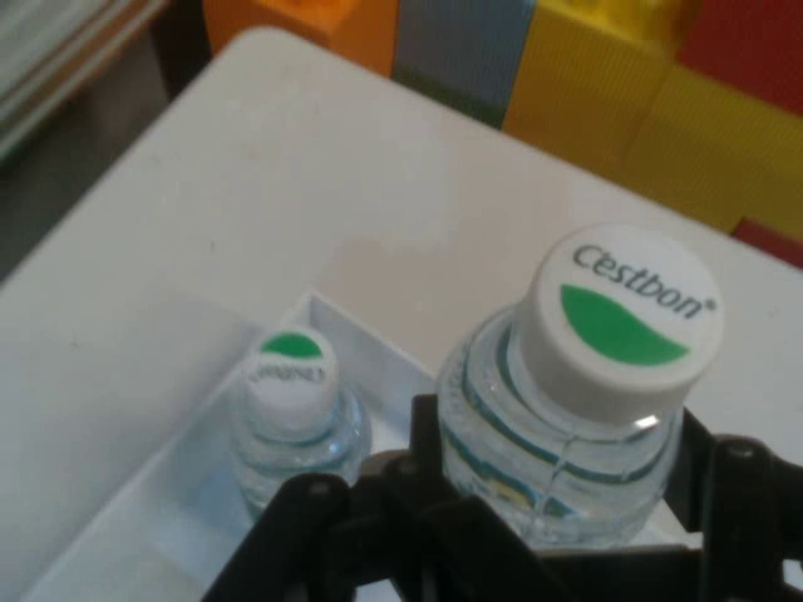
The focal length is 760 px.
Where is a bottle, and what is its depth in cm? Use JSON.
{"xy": [299, 423], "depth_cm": 27.4}
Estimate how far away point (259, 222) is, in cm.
52.2
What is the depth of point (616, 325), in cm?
12.4
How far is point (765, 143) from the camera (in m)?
0.858
